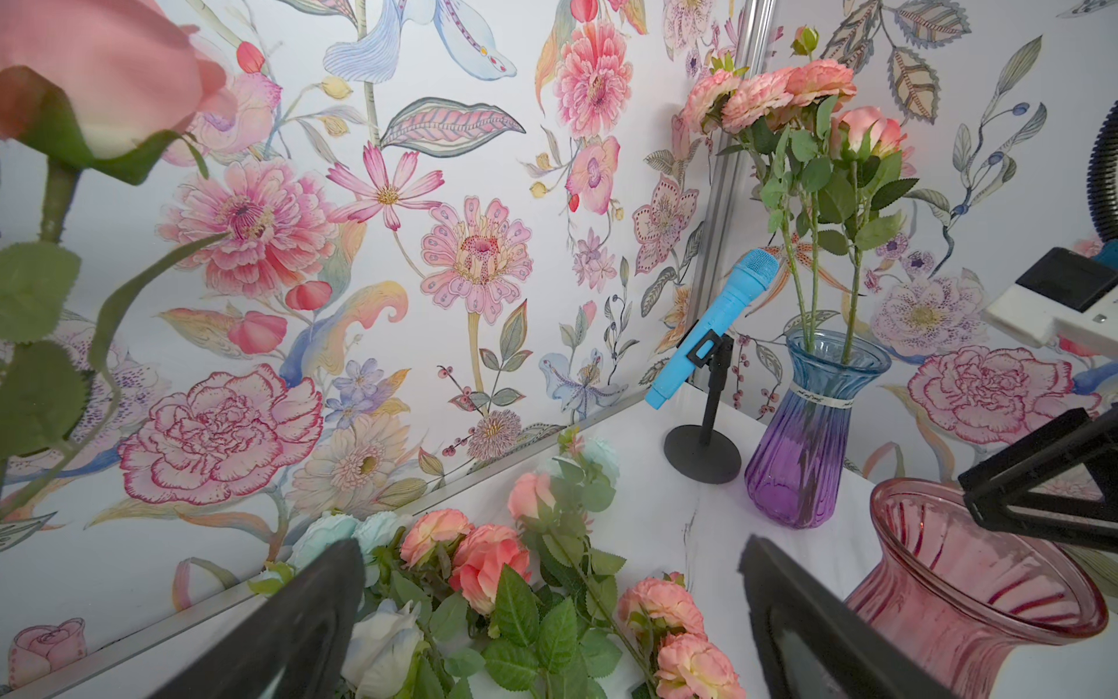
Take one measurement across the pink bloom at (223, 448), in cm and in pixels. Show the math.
Physical size ≈ 12.4 cm
Opposite edges: (210, 375), (233, 496)
Size in pixels = √((233 - 210)² + (496 - 375)²) = 123 px
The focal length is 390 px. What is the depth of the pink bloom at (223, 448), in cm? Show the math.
Depth = focal length · physical size / size in pixels = 390 · 12.4 / 123 = 39.3 cm
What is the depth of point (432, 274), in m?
0.45
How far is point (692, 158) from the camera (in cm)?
66.0
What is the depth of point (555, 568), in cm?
39.5
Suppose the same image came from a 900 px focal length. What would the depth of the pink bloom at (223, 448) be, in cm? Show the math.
Depth = focal length · physical size / size in pixels = 900 · 12.4 / 123 = 90.7 cm
